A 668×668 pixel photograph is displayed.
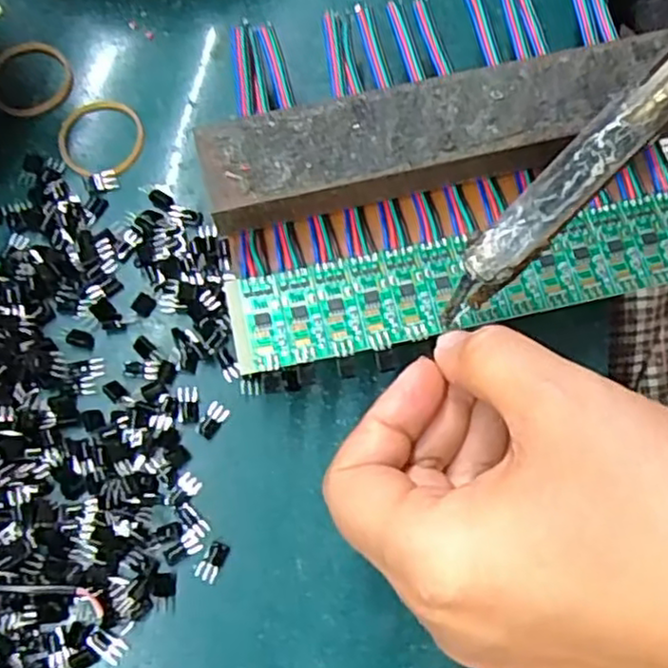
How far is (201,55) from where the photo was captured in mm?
273

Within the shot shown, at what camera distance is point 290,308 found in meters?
0.224

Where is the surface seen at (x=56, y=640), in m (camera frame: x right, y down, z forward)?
(-0.084, 0.093, 0.211)

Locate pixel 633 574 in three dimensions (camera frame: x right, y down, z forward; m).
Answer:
(0.061, 0.049, 0.140)

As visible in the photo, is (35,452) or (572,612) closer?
(572,612)

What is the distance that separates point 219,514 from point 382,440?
6.4 cm

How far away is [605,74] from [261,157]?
117mm

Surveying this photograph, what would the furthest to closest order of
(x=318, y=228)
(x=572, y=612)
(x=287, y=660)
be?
(x=318, y=228) > (x=287, y=660) > (x=572, y=612)

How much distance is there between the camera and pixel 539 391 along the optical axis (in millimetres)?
165

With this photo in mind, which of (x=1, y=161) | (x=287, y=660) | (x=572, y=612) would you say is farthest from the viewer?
(x=1, y=161)

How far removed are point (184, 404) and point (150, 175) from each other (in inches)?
3.45

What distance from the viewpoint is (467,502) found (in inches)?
6.25

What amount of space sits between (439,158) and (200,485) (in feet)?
0.428

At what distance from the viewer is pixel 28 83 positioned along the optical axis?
0.270m

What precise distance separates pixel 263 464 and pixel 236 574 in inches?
1.38

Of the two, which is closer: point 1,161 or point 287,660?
point 287,660

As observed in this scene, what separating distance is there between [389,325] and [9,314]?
12.8 centimetres

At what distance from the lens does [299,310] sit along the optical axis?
0.223m

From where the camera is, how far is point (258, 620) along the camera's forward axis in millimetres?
214

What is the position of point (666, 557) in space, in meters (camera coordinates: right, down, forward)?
(0.067, 0.045, 0.138)

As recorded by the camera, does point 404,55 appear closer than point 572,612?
No

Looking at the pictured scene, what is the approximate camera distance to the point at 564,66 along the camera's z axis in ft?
0.744

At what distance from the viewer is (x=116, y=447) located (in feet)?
0.734
